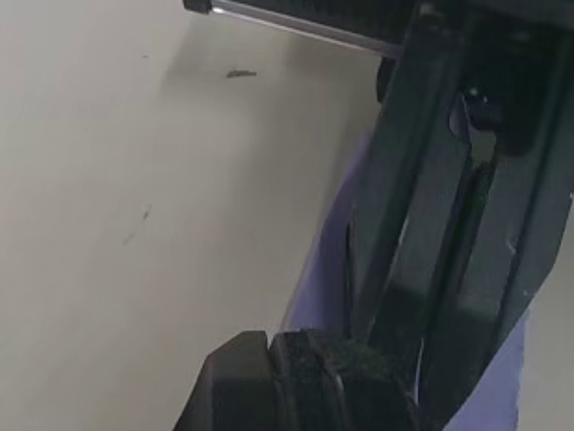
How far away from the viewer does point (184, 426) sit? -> Relative to the camera, point (184, 426) sits at a depth of 7.1 centimeters.
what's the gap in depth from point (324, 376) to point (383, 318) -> Point (383, 318) is farther from the camera than point (324, 376) by 3.7 centimeters.
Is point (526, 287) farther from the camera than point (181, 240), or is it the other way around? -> Of point (526, 287) and point (181, 240), the more distant from the viewpoint is point (181, 240).
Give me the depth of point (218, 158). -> Seen from the camera, point (218, 158) lies at a depth of 16.6 centimeters.
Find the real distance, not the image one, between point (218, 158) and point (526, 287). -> The 3D distance between point (218, 158) and point (526, 287) comes to 7.6 centimeters.
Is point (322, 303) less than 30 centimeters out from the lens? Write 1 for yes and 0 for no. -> 1
